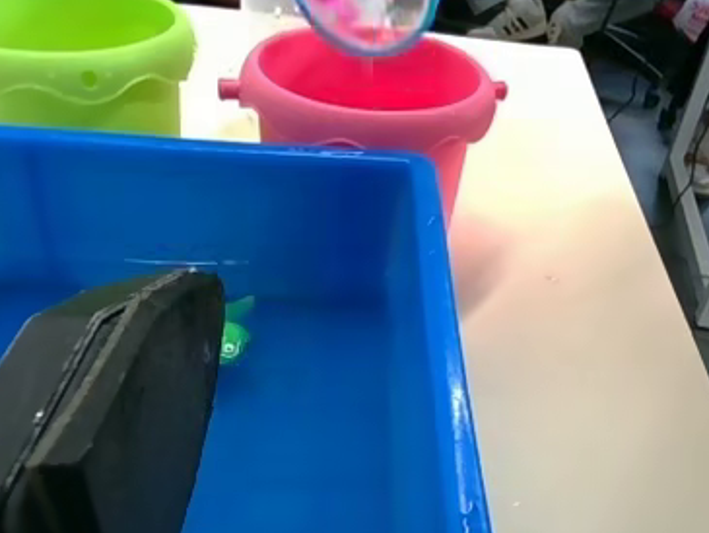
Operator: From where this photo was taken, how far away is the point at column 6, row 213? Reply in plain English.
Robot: It's 12.3 in away.
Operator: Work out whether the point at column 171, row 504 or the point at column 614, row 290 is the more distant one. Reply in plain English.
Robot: Farther: the point at column 614, row 290
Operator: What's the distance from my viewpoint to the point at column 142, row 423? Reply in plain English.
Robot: Maybe 2.8 in.
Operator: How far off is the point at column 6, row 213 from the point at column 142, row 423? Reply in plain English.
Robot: About 10.7 in, straight-line.
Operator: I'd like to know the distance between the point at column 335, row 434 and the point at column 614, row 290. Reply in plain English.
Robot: My estimate is 7.4 in.
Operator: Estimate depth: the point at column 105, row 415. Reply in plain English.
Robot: The depth is 2.5 in.
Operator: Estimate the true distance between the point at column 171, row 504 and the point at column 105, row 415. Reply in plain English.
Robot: Roughly 0.7 in.
